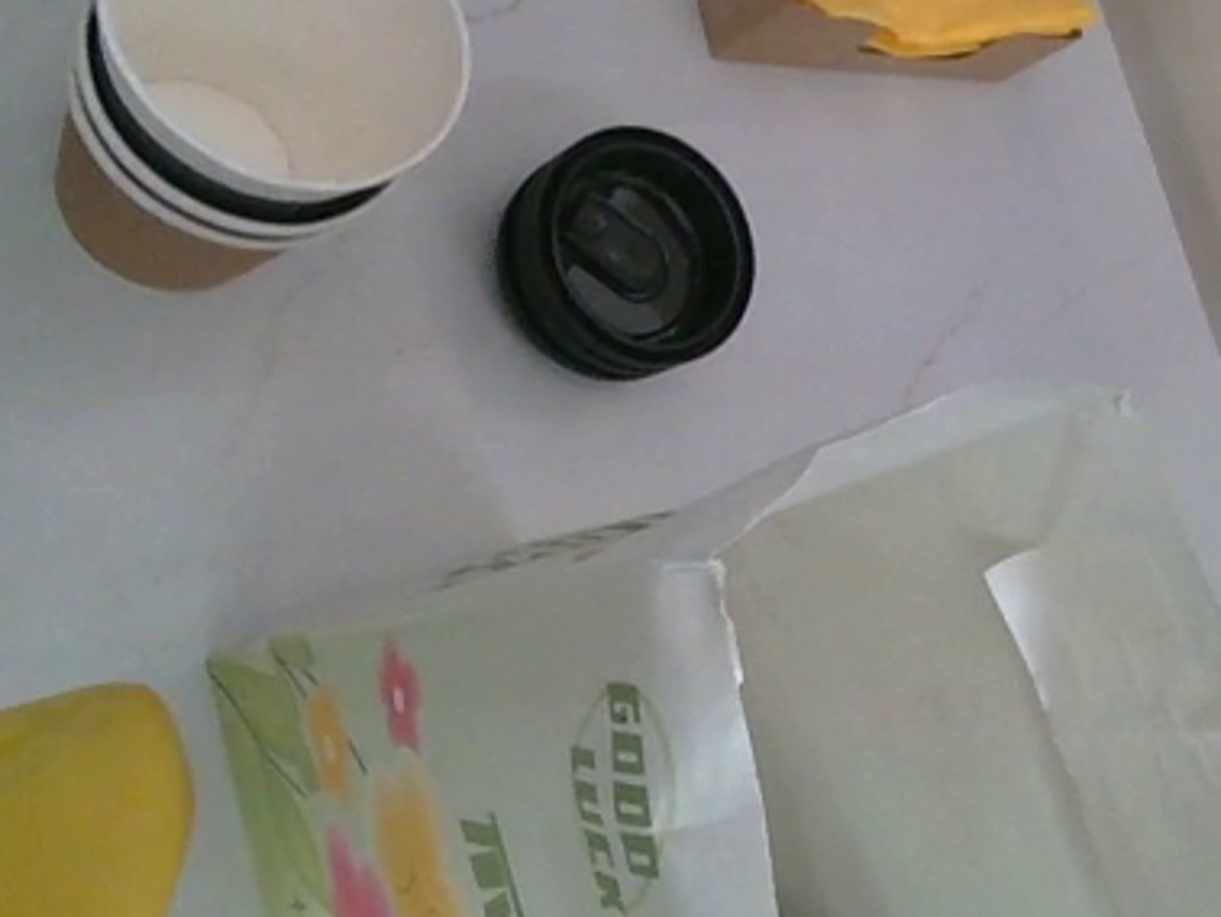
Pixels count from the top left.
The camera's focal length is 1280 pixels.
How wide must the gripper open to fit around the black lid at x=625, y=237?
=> 9.4 centimeters.
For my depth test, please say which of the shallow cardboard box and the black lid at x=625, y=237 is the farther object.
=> The shallow cardboard box.
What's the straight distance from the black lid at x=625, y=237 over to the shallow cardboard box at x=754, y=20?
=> 13.3 centimeters.
